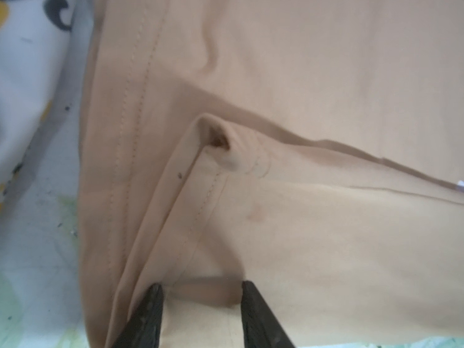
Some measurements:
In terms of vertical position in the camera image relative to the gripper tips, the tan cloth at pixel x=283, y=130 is further up.
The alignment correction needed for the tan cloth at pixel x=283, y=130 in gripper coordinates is 3.5 centimetres right and 6.5 centimetres up.
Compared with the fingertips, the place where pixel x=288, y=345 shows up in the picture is lower.
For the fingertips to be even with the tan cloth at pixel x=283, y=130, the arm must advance 2.6 centimetres.
